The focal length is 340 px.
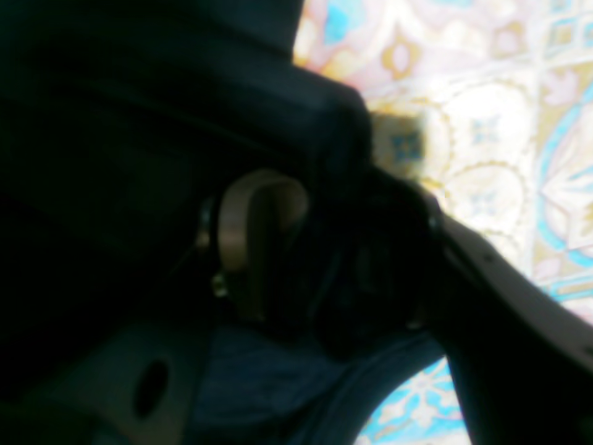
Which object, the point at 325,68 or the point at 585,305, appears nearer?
the point at 325,68

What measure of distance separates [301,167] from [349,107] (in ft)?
0.079

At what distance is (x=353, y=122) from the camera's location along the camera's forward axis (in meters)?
0.106

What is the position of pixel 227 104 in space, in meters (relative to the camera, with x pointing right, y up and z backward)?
(-0.020, 0.035, -0.102)

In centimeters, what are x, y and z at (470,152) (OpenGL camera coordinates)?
(6.3, 2.5, -11.7)

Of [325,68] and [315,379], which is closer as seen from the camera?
[325,68]

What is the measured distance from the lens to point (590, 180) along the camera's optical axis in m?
0.118

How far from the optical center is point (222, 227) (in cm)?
8.8

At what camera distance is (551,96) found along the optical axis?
10.8cm

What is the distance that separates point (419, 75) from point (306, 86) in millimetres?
39

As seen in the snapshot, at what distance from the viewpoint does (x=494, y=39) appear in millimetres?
102

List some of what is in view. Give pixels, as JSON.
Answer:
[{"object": "T-shirt", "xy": [115, 123]}]

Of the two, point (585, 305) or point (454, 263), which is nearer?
point (454, 263)

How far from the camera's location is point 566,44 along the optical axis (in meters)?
0.102

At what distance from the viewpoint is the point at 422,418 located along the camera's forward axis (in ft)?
0.568

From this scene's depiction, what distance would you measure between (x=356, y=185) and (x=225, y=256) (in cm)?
4.8

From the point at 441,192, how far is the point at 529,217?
38mm

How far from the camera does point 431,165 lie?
11.9 cm
